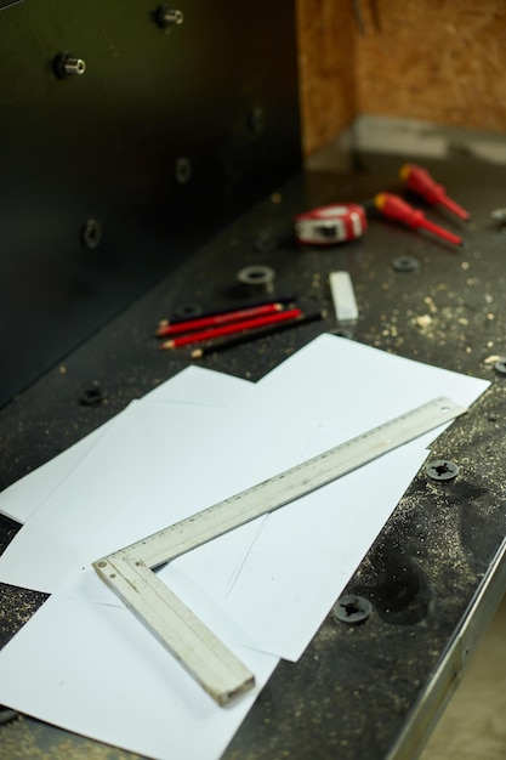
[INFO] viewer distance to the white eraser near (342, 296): 1.75 m
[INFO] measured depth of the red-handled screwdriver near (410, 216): 1.88 m
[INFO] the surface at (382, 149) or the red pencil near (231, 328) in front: The red pencil near (231, 328)
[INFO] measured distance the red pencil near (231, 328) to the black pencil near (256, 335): 0.03 m
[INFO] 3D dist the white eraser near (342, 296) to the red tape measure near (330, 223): 0.13 m
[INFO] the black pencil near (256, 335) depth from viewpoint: 1.70 m
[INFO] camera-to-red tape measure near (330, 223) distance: 1.85 m
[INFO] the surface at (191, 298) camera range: 1.79 m
